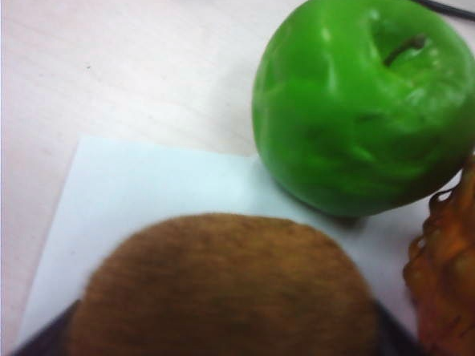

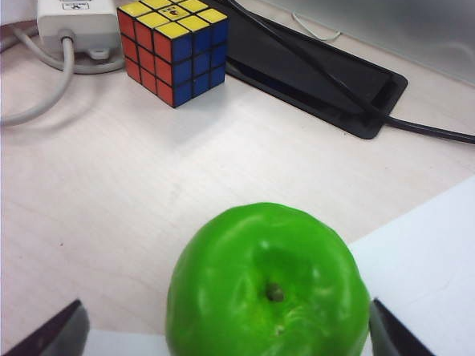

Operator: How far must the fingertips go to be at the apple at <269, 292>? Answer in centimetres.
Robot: 3.2
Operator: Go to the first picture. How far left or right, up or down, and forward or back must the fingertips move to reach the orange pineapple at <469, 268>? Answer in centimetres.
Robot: right by 6.2, up by 1.0, forward by 0.5
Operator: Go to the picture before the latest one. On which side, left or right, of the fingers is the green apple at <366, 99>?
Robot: right
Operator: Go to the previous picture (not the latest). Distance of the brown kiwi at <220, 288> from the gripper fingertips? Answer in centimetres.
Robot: 2.1
